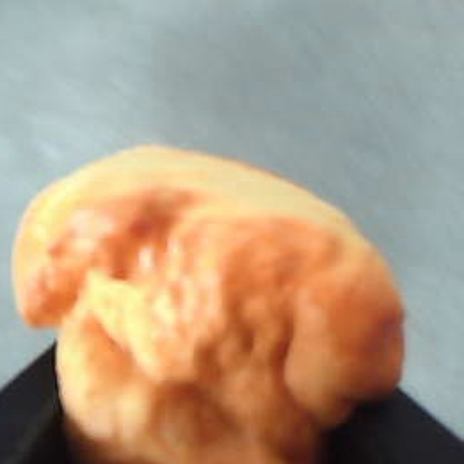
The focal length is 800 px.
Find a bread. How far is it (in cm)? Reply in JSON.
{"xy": [208, 313], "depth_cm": 8.4}
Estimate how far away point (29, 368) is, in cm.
10.3
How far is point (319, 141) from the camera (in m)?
0.330
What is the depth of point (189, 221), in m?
0.090
